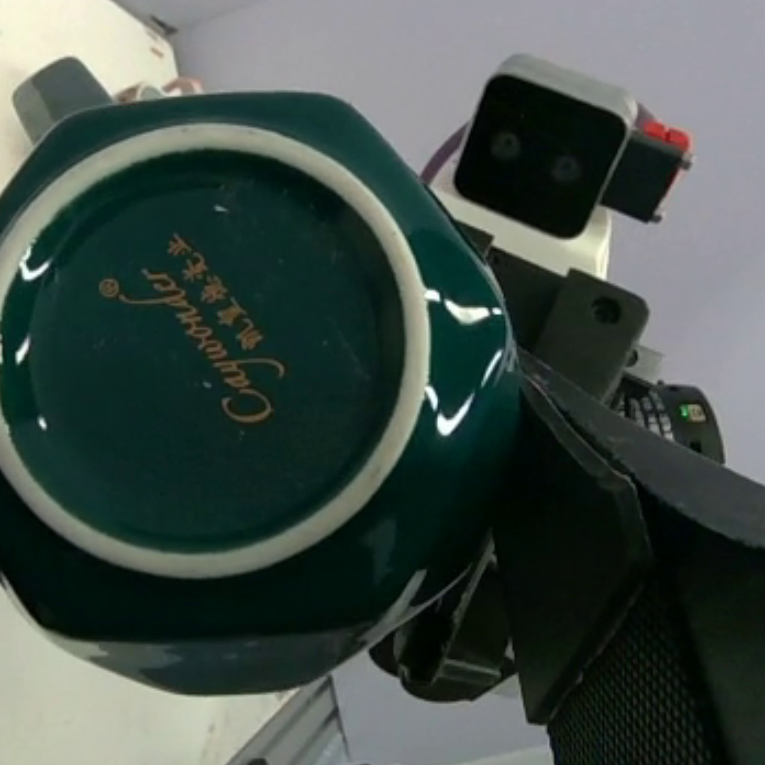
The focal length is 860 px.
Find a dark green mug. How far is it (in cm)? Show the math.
Location: (218, 377)
Endpoints: (44, 139), (387, 629)
Size in the image = sqrt((387 - 44)^2 + (629 - 139)^2) = 598 px
Real size ≈ 7.1 cm
Distance = focal length * real size / size in the image = 860 * 7.1 / 598 = 10.2 cm
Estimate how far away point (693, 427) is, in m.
0.28
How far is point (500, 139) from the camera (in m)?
0.24
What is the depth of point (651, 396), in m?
0.28
